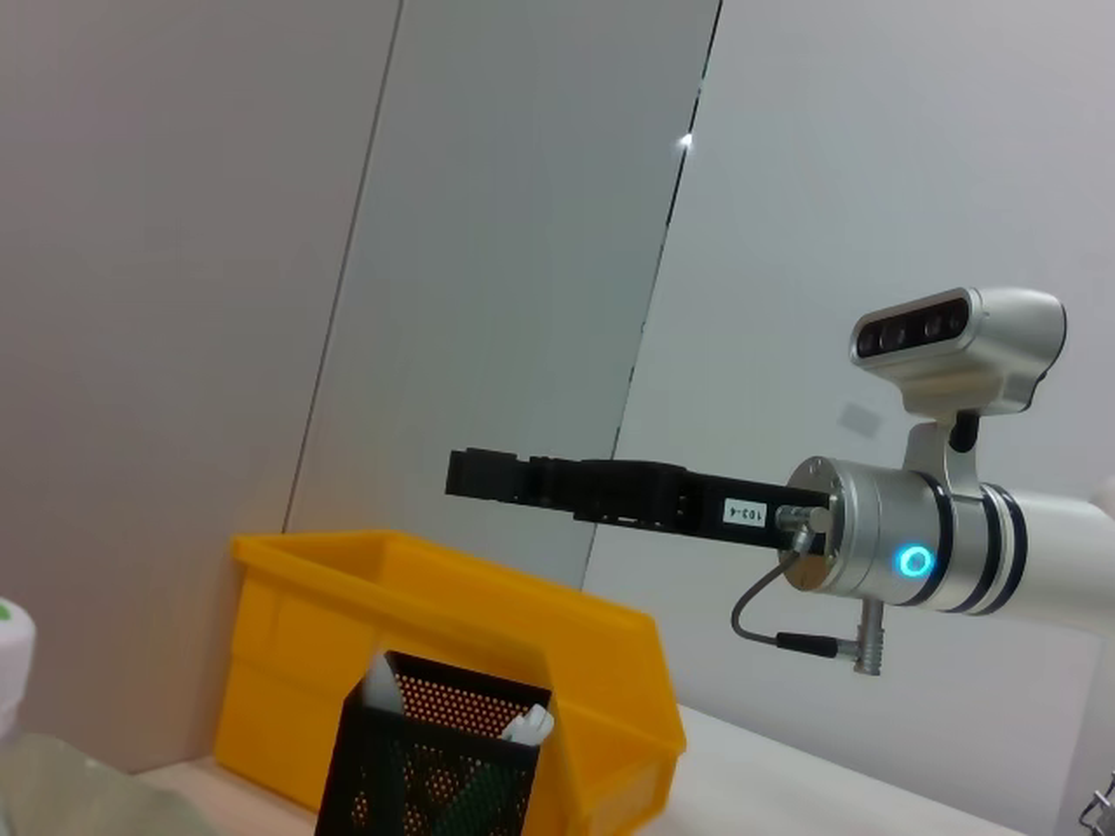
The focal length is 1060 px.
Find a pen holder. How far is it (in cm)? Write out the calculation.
Location: (427, 770)
Edge pixels: (337, 739), (531, 783)
Size in pixels = sqrt((531 - 337)^2 + (783 - 739)^2) = 199 px
True size ≈ 6.9 cm
Depth = focal length * true size / size in pixels = 1060 * 6.9 / 199 = 36.8 cm
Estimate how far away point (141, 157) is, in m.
0.447
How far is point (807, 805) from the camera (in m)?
0.715
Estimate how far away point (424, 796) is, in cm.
37.3
